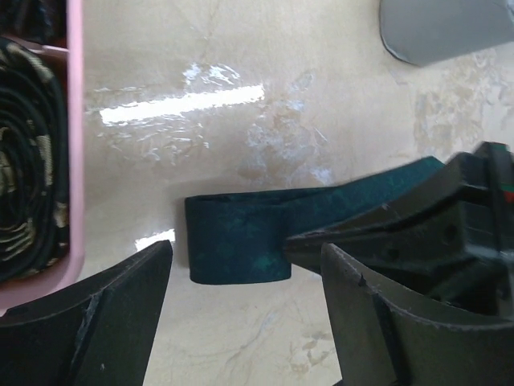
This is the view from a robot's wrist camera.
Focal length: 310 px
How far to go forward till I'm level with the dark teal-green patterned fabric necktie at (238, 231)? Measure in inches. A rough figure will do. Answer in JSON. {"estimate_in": 2}
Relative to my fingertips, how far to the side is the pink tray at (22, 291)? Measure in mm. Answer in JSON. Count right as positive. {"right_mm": -104}
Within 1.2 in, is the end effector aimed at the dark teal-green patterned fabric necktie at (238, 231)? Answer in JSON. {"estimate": false}
